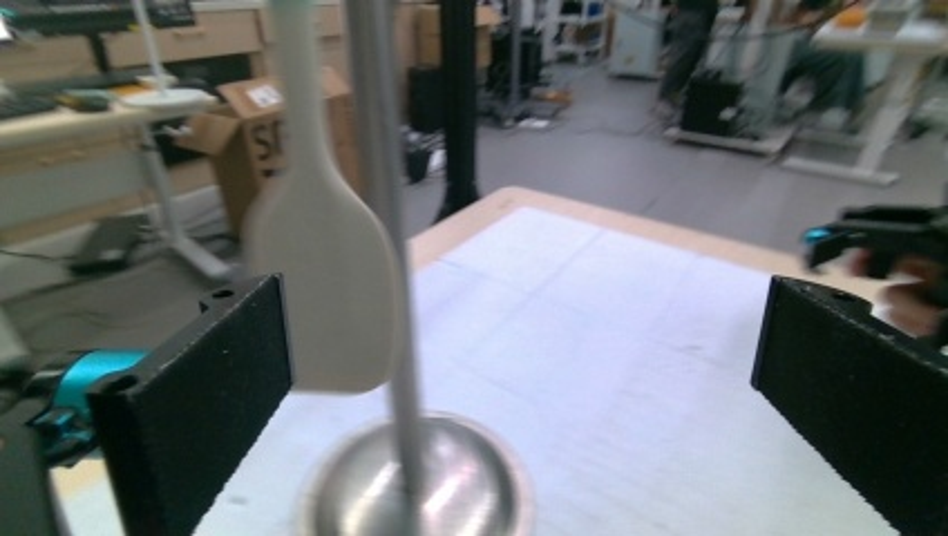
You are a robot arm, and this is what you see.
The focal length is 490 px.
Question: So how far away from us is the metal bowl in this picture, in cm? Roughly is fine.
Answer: 32 cm.

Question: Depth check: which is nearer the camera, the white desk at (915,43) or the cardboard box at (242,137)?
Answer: The cardboard box.

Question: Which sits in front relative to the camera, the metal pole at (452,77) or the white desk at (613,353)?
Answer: The white desk.

